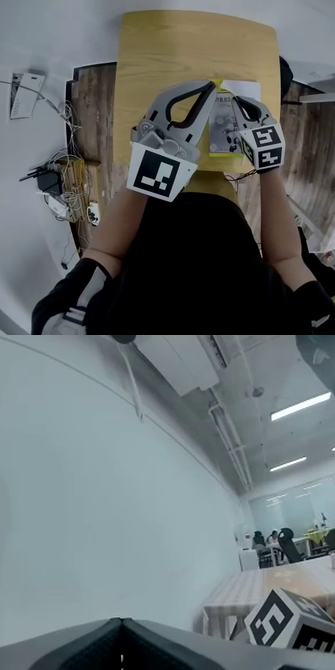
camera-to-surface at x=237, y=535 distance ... 10.4 ft
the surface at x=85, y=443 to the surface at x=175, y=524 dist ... 2.4 ft
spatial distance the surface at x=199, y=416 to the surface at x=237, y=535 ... 7.5 ft
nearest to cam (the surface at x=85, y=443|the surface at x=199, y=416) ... the surface at x=85, y=443
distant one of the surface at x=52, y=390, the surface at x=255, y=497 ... the surface at x=255, y=497
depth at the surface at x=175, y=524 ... 3.7 ft
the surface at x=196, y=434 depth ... 10.4 ft
